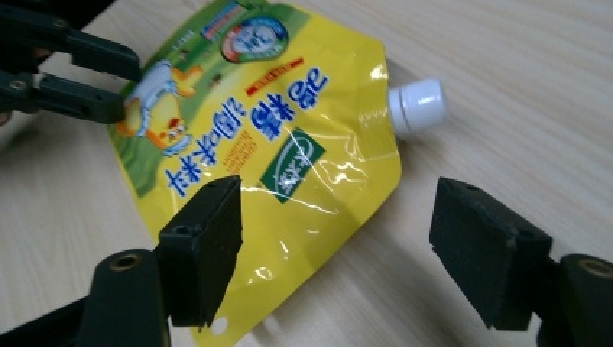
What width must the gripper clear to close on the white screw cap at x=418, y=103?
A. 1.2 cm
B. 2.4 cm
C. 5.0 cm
B
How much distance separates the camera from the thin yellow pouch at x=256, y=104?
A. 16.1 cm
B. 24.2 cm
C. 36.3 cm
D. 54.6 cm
A
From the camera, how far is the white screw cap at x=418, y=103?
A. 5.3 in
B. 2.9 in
A
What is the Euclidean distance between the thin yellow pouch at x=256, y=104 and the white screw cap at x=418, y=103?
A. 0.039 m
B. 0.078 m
B
